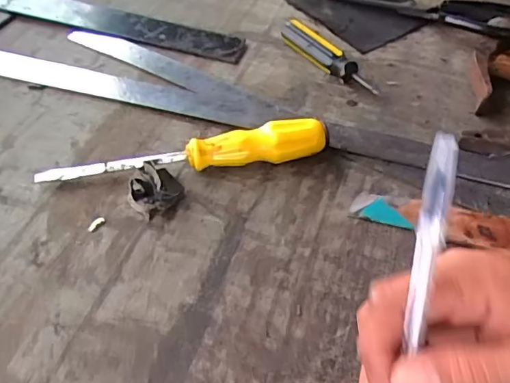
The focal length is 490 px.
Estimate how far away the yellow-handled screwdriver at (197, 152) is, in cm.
34.8
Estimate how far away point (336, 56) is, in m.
0.42
